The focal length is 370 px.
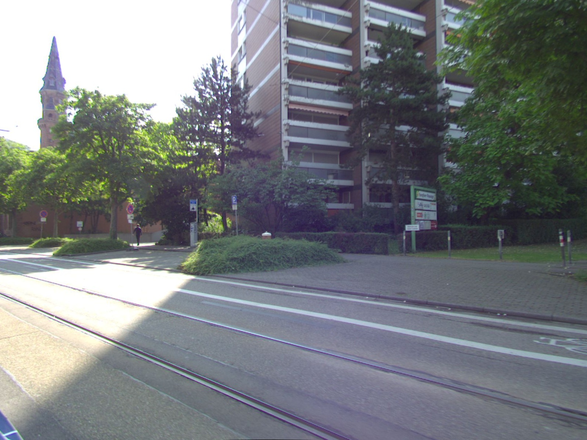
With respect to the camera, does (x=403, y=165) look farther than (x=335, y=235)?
Yes

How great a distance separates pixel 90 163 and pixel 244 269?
13.8m

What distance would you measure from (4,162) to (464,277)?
142ft

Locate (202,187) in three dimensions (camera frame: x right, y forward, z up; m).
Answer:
(-7.05, 27.85, 2.43)

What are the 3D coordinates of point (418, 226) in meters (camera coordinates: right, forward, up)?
(7.50, 22.58, -0.38)

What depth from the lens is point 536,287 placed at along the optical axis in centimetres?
847

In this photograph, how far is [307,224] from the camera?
21.3 m

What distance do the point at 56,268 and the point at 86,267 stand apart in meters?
1.10

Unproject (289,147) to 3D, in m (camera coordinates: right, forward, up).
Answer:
(-0.32, 25.81, 4.98)

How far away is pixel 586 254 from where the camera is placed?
14.6 metres

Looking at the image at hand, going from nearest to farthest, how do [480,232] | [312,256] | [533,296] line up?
[533,296], [312,256], [480,232]

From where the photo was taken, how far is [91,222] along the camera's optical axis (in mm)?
49966

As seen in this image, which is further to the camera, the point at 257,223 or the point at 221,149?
the point at 257,223

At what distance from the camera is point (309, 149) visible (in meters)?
25.8

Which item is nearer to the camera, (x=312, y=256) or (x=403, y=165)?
(x=312, y=256)

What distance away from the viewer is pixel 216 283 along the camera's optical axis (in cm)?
977

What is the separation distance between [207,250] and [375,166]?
12992 mm

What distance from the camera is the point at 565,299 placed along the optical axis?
7457mm

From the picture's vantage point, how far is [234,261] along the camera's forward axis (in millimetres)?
11362

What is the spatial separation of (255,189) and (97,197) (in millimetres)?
26910

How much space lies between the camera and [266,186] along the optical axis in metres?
21.0

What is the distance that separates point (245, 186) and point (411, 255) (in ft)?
32.2

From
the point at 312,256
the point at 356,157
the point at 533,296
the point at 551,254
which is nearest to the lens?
the point at 533,296
